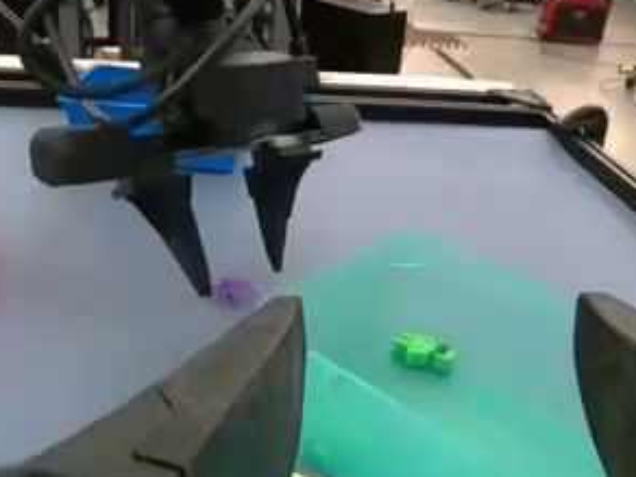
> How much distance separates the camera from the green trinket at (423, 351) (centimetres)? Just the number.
38.1
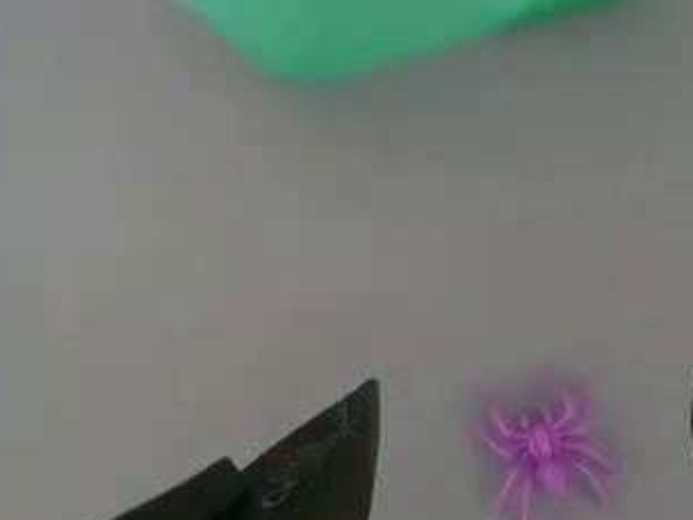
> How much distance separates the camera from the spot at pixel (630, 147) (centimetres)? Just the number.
16.9
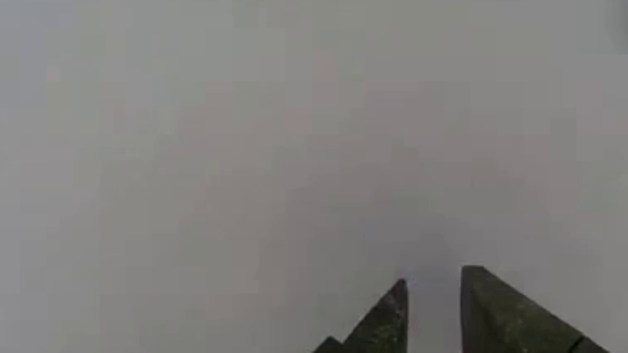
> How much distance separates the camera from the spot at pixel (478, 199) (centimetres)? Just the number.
11.6
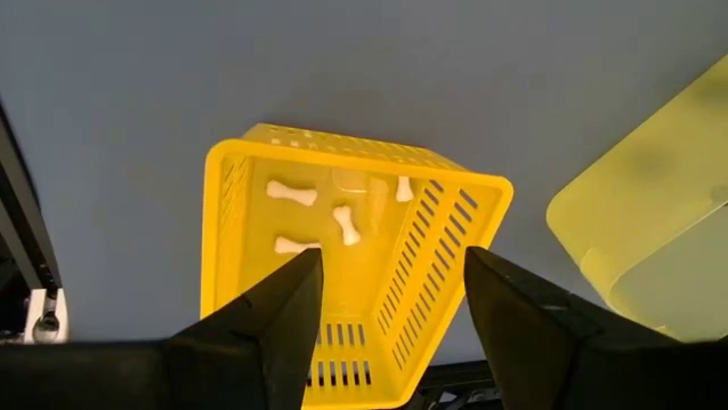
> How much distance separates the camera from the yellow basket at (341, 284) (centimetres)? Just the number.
23.2
